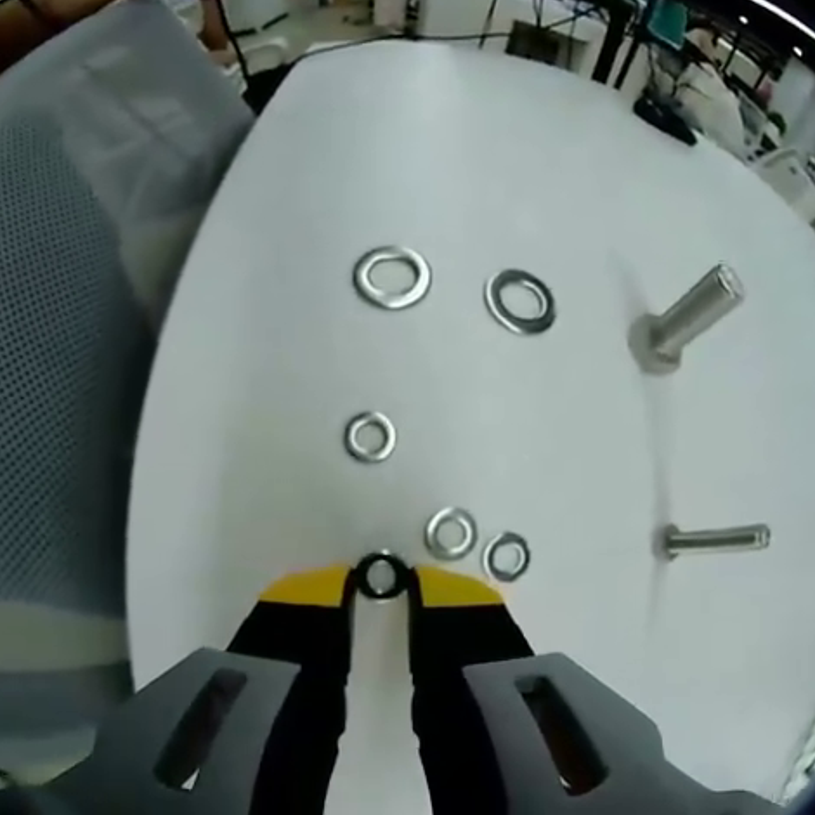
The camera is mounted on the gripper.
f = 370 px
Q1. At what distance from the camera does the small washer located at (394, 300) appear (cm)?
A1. About 15.9 cm from the camera.

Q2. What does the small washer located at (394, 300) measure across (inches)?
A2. Looks like 1.4 in.

